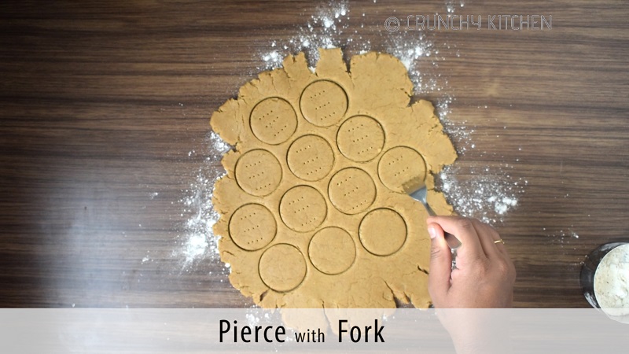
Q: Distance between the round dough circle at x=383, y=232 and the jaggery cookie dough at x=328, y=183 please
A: Approx. 8.2 cm.
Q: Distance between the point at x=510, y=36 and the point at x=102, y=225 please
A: Approx. 51.0 cm.
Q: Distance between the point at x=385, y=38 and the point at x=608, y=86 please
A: Approx. 25.6 cm.
